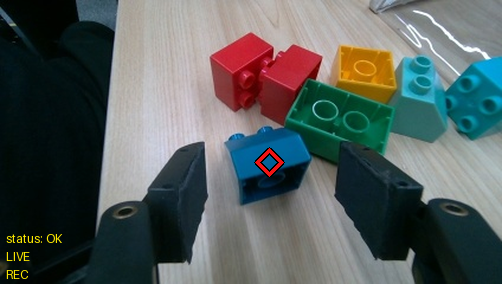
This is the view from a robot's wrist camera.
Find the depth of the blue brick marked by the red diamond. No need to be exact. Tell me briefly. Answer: Somewhere near 11 cm.
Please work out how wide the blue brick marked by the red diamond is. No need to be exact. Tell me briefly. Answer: I'd say 3 cm.
